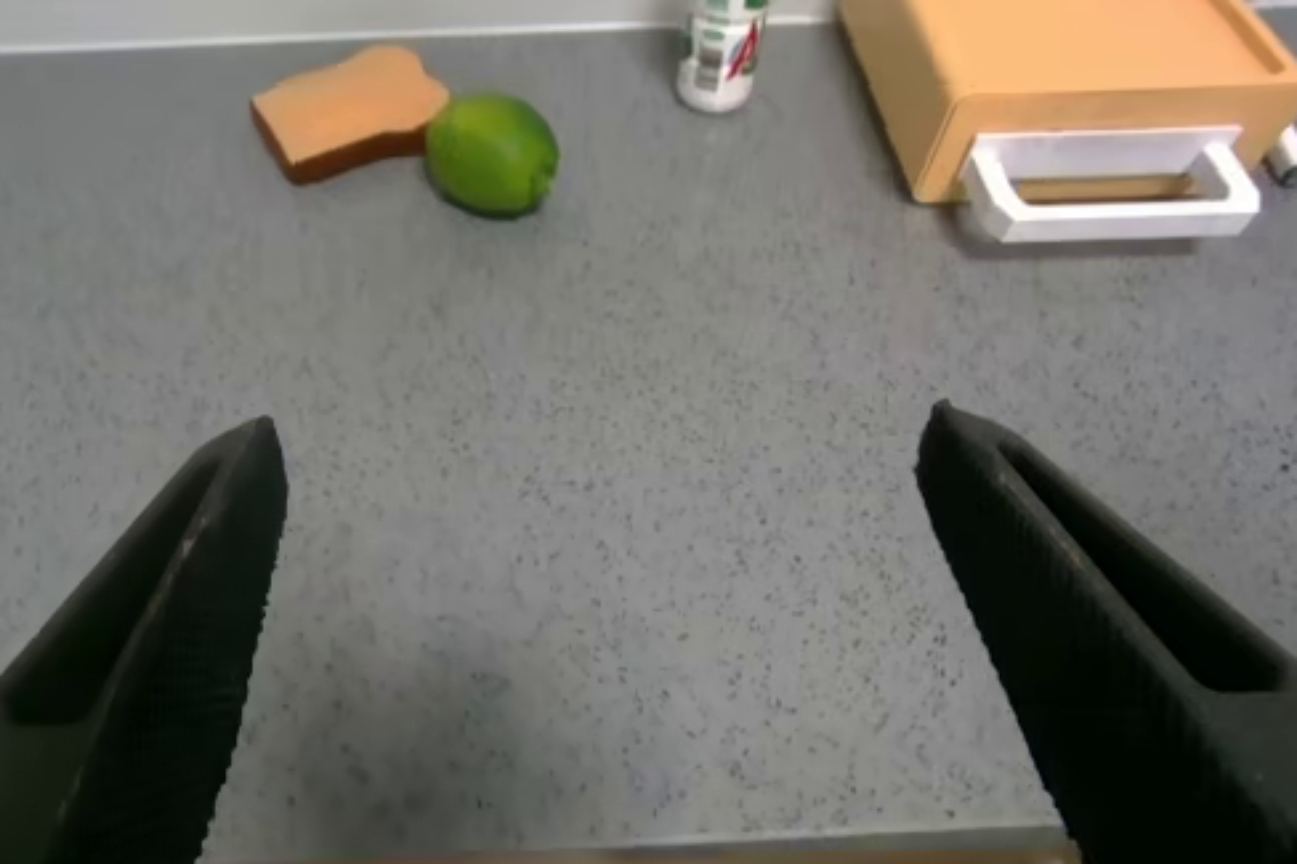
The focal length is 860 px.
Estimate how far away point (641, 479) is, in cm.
42.1
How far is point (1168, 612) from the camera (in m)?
0.082
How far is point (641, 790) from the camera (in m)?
0.343
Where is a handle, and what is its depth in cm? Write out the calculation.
Position in the image: (1085, 155)
Edge pixels: (966, 188), (1250, 181)
Apparent span = sqrt((1250 - 966)^2 + (188 - 181)^2) = 284 px
True span ≈ 15.3 cm
Distance from the camera = focal length * true span / apparent span = 860 * 15.3 / 284 = 46.3 cm
